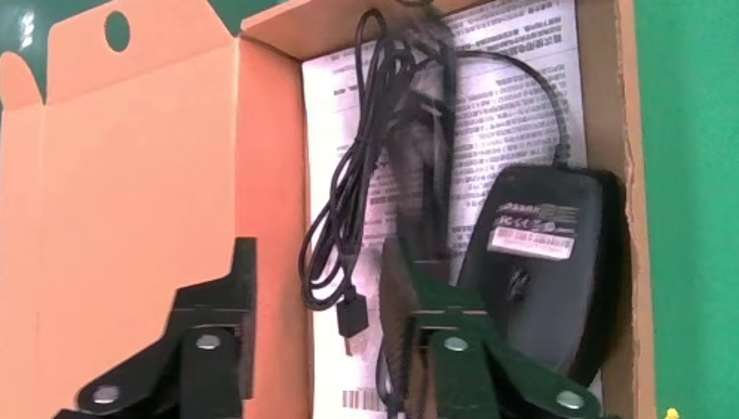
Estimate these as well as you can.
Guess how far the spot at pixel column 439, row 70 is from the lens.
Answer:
25.5 cm
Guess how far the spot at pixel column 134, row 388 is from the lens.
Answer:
10.2 cm
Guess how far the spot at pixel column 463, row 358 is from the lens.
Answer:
11.8 cm
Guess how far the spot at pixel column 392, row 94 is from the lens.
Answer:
25.8 cm
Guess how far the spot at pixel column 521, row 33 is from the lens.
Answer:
25.0 cm
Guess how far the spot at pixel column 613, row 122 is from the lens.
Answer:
22.9 cm
